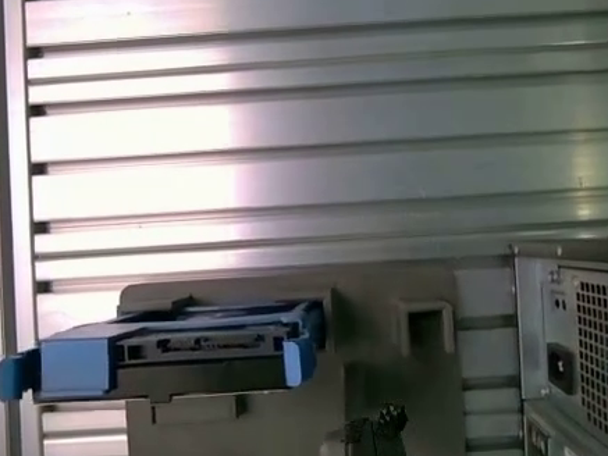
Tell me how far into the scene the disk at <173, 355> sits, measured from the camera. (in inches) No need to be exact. ~8 inches
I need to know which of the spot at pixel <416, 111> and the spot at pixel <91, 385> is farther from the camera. the spot at pixel <416, 111>
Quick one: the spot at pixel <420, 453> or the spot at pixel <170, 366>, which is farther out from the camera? the spot at pixel <420, 453>
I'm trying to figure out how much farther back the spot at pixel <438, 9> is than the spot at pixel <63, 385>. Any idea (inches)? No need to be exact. ~6 inches
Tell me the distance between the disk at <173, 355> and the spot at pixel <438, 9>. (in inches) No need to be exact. ~11 inches
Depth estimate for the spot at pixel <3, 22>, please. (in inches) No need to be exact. ~15 inches
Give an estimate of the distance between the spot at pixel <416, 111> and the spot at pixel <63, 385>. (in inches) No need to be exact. ~10 inches
